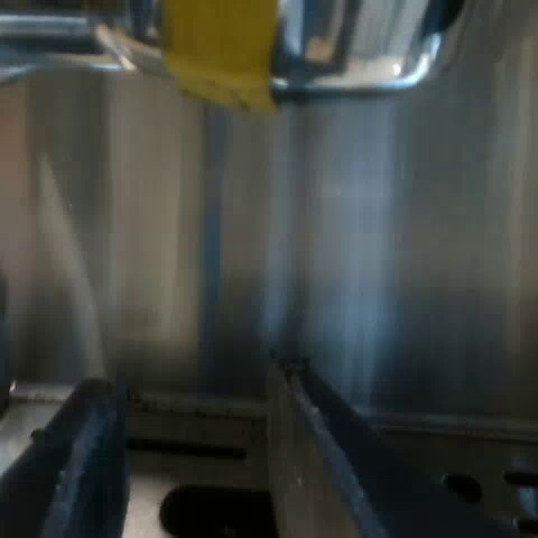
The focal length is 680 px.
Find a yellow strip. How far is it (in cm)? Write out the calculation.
Pixel: (218, 42)
Endpoints: (163, 55), (271, 55)
Size in pixels = 271 − 163 = 108 px
True size ≈ 1.8 cm
Distance from the camera = focal length × true size / size in pixels = 680 × 1.8 / 108 = 11.3 cm
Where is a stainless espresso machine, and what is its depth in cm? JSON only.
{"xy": [250, 213], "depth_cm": 19.0}
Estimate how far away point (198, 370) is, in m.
0.221
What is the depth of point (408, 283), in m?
0.196
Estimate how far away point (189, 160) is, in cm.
18.5
